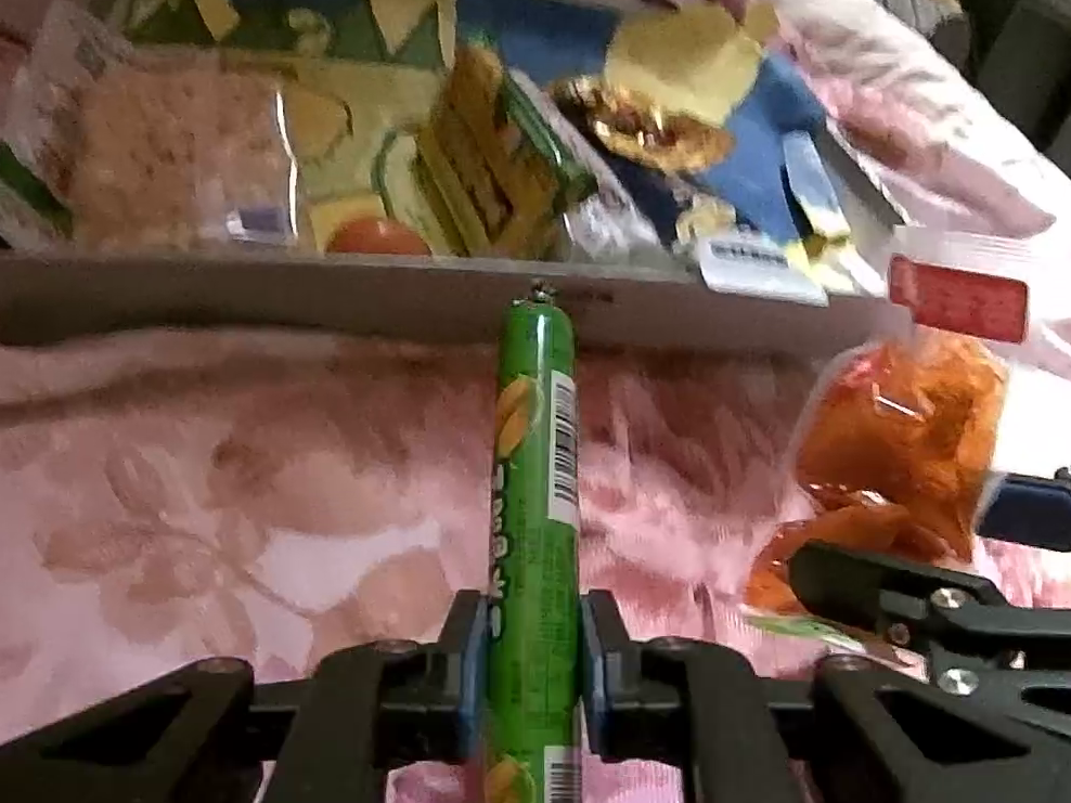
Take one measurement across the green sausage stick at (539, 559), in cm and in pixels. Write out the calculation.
True size ~ 1.6 cm
Edges: (490, 560), (578, 559)
Size in the image = sqrt((578 - 490)**2 + (560 - 559)**2) = 88 px
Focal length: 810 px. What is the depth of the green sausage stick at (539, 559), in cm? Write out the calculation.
Distance = focal length * true size / size in the image = 810 * 1.6 / 88 = 14.7 cm
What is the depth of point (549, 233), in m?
0.25
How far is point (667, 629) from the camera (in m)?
0.22
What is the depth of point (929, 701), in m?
0.08
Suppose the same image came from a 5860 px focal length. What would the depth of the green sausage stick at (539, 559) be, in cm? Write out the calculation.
Distance = focal length * true size / size in the image = 5860 * 1.6 / 88 = 106.5 cm
